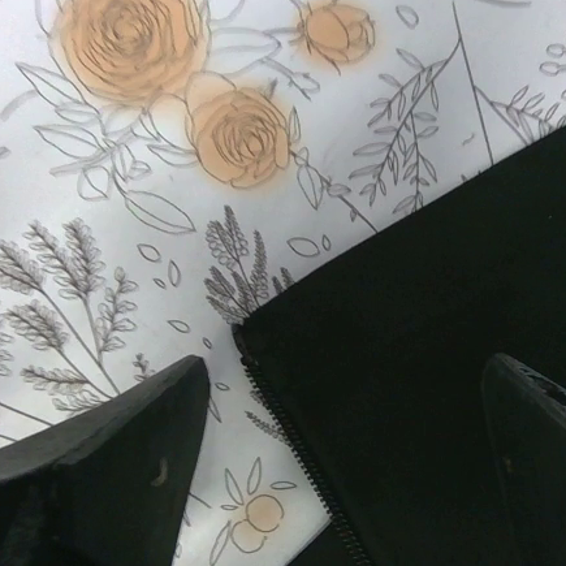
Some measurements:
Q: For the part of the fabric at (x=95, y=150) to be kept by the crop, which half of the frame should be trimmed off, left or right?
A: right
Q: Measuring x from the photo's centre, increasing to the right, is the fabric at (x=95, y=150)'s horizontal error negative or positive?
A: negative
